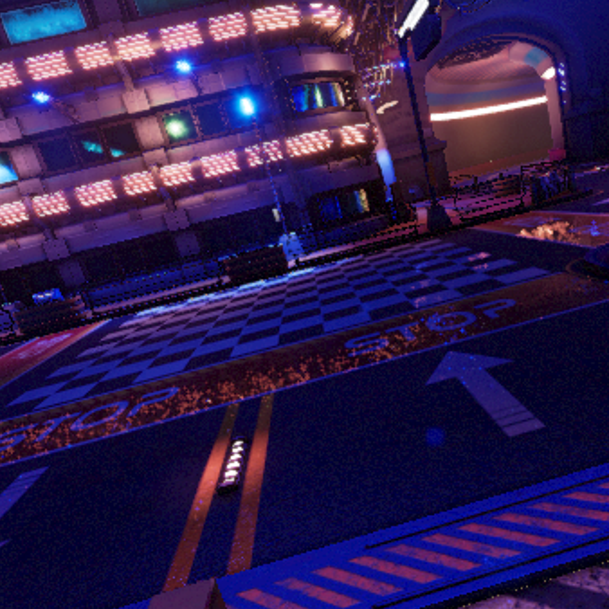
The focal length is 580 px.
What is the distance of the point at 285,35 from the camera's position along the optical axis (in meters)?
24.9

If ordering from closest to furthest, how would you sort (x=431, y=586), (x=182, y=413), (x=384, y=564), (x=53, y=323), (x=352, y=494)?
(x=431, y=586) → (x=384, y=564) → (x=352, y=494) → (x=182, y=413) → (x=53, y=323)

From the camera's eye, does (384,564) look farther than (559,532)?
Yes

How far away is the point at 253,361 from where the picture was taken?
1030 cm

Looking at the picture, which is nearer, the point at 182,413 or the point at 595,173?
the point at 182,413

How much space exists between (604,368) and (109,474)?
5.69m

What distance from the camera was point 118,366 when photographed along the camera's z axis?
1311 centimetres

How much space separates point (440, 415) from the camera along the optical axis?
5793 mm

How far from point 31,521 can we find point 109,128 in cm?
2251

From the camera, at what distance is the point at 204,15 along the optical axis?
24.7m

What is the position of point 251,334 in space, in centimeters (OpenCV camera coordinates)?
(-105, 70, 1270)

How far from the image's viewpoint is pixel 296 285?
1830 cm

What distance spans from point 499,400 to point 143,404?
234 inches

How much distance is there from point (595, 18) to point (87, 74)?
39364 mm

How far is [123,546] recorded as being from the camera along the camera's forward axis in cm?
508

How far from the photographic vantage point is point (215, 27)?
24.0m

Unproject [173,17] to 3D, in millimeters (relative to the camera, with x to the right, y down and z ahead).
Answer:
(-4757, -10938, 24736)

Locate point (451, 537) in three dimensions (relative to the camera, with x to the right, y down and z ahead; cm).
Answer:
(99, 158, 364)

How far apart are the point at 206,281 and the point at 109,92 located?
8158 mm

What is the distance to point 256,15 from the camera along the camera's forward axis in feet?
78.7

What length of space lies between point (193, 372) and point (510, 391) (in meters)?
6.40

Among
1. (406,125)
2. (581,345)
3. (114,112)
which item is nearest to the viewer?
(581,345)

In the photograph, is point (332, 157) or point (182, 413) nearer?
point (182, 413)
